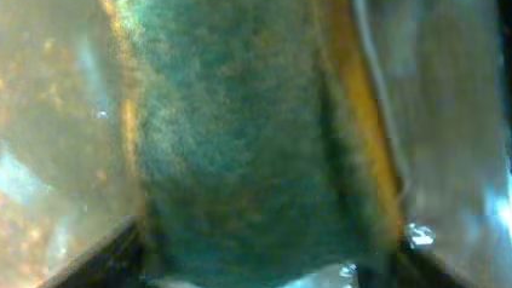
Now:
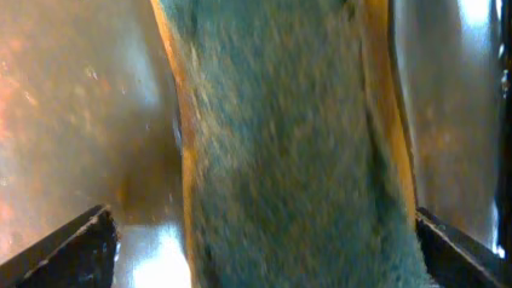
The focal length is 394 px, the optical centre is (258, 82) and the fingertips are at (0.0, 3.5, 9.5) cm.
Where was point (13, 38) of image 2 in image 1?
out of view
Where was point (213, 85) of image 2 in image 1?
[144, 27]
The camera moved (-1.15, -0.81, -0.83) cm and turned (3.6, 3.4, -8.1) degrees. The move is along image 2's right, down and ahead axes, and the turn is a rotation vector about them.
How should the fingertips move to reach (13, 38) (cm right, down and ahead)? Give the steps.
In image 1: out of view, so can't triangulate
Estimated depth ~ 9.8 cm
Right of the camera = (x - centre x) * depth / focal length = (13 - 258) * 9.8 / 394 = -6.1 cm
Down from the camera = (y - centre y) * depth / focal length = (38 - 82) * 9.8 / 394 = -1.1 cm
From the fingertips = (right, down, depth) - fingertips = (-6.1, -1.1, 9.8) - (0.0, 3.5, 9.5) = (-6.1, -4.6, 0.3) cm
Between the fingers? no
